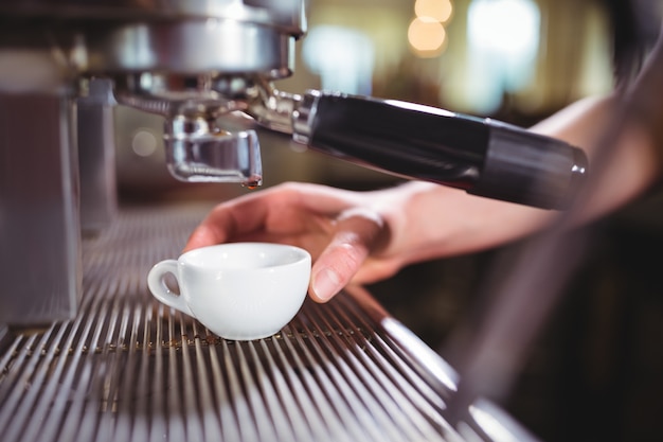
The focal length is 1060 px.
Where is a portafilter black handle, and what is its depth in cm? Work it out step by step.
Position in the image: (442, 148)
Edge pixels: (296, 115), (584, 178)
Size in pixels = sqrt((584 - 296)^2 + (178 - 115)^2) = 295 px
Physical size: about 13.6 cm
Depth = focal length * physical size / size in pixels = 1060 * 13.6 / 295 = 48.9 cm
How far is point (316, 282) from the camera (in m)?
0.538
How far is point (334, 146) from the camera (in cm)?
49.3
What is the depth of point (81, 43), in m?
0.461
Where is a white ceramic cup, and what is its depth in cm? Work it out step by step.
Position in the image: (236, 287)
Edge pixels: (149, 287), (306, 287)
Size in pixels = 306 - 149 = 157 px
Physical size: about 7.5 cm
Depth = focal length * physical size / size in pixels = 1060 * 7.5 / 157 = 50.6 cm
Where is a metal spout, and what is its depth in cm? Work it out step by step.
Position in the image: (211, 153)
Edge pixels: (163, 137), (262, 166)
Size in pixels = sqrt((262 - 163)^2 + (166 - 137)^2) = 103 px
Physical size: about 4.7 cm
Depth = focal length * physical size / size in pixels = 1060 * 4.7 / 103 = 48.4 cm
